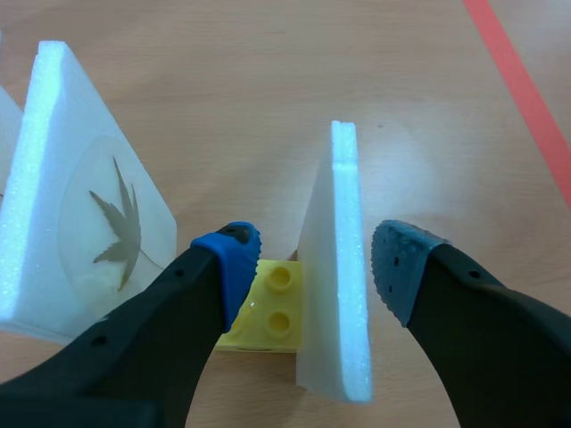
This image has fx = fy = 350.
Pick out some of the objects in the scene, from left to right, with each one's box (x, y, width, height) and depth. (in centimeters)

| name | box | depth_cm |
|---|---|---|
| white foam board | [0, 42, 176, 301] | 6.3 |
| yellow toy block | [215, 259, 87, 93] | 12.6 |

